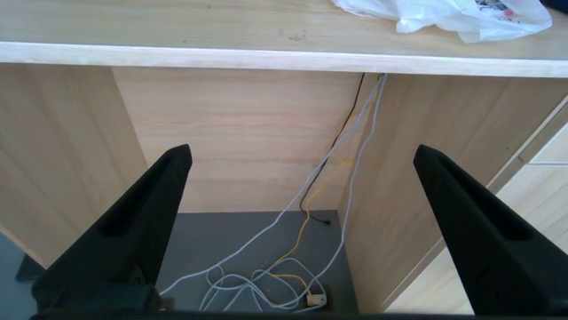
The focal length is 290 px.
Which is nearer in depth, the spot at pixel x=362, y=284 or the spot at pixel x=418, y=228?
spot at pixel x=418, y=228
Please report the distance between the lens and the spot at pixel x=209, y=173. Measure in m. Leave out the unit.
1.062
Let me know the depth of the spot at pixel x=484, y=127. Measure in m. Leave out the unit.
0.474
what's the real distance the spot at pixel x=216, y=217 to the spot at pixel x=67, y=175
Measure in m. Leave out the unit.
0.691
